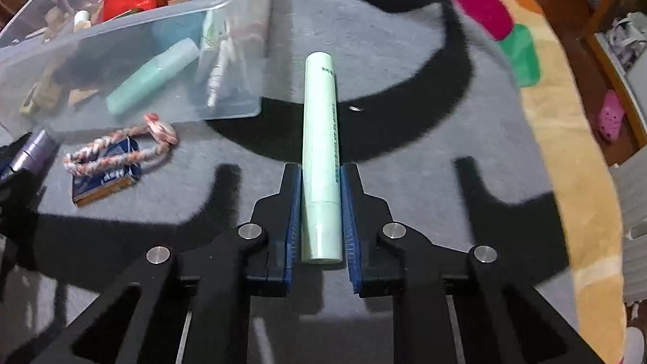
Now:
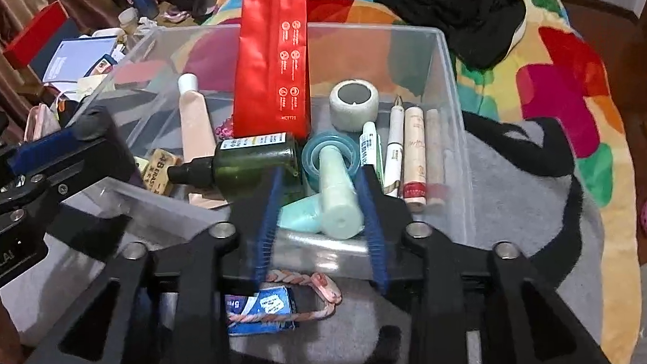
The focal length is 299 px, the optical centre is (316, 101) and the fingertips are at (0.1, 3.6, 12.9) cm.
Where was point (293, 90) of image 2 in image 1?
out of view
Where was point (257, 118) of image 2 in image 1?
[119, 10]
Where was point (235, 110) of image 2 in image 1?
[104, 11]
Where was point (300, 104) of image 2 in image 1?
out of view
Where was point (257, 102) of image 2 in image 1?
out of view
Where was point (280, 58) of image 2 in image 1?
out of view
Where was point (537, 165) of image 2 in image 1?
[401, 1]
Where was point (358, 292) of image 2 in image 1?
[198, 135]
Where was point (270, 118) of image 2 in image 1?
[128, 7]
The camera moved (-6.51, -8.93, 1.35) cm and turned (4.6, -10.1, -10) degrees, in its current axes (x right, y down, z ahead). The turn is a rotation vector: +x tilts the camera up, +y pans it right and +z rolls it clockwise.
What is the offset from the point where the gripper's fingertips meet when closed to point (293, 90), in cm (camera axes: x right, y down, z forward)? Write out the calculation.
Same point in image 1: out of view, so can't triangulate
Depth ≈ 20.8 cm
Right of the camera = (x − centre x) × depth ÷ focal length = (293 − 316) × 20.8 ÷ 299 = -1.6 cm
Down from the camera = (y − centre y) × depth ÷ focal length = (90 − 101) × 20.8 ÷ 299 = -0.8 cm
Offset = (right, down, depth) − fingertips = (-1.6, -0.8, 20.8) − (0.1, 3.6, 12.9) = (-1.7, -4.4, 7.9) cm
Would closing now pinch that exact spot? no
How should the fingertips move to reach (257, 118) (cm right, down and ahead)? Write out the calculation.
Same point in image 1: (119, 10)
Lens distortion: too large to triangulate
Depth ≈ 20.8 cm
Right of the camera = (x − centre x) × depth ÷ focal length = (257 − 316) × 20.8 ÷ 299 = -4.1 cm
Down from the camera = (y − centre y) × depth ÷ focal length = (118 − 101) × 20.8 ÷ 299 = 1.2 cm
Offset = (right, down, depth) − fingertips = (-4.1, 1.2, 20.8) − (0.1, 3.6, 12.9) = (-4.2, -2.4, 7.9) cm
Would closing now pinch that exact spot? no
